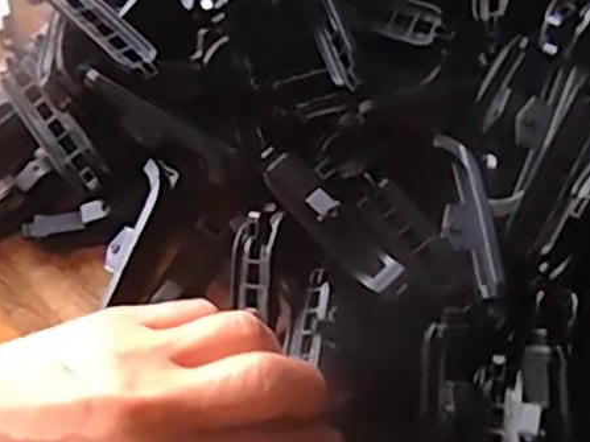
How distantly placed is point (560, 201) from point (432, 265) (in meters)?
0.05

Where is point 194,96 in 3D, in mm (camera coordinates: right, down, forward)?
(-43, -53, 346)

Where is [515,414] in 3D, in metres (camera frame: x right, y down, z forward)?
(0.080, 0.070, 0.293)

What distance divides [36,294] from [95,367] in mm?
95

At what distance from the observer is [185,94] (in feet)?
1.13

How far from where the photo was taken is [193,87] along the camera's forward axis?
0.34m

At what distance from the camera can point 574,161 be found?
0.952ft

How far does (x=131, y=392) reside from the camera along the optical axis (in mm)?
239

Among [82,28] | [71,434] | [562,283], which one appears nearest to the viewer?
[71,434]

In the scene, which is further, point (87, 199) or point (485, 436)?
point (87, 199)

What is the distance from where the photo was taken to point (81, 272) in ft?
1.10

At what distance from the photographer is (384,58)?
1.089 ft

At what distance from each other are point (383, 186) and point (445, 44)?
6.4cm

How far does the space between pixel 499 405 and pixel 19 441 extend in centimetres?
16.9

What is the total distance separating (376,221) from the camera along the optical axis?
1.039 feet

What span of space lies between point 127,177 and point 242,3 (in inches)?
3.48

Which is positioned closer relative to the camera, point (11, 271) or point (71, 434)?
point (71, 434)

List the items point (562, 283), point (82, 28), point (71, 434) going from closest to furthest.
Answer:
point (71, 434)
point (562, 283)
point (82, 28)

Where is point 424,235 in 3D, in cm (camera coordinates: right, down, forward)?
(5.0, 0.6, 31.5)

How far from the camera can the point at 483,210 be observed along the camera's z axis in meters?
0.30

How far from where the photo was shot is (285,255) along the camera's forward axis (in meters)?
0.33

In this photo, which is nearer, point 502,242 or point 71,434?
point 71,434

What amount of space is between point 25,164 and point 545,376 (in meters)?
0.22
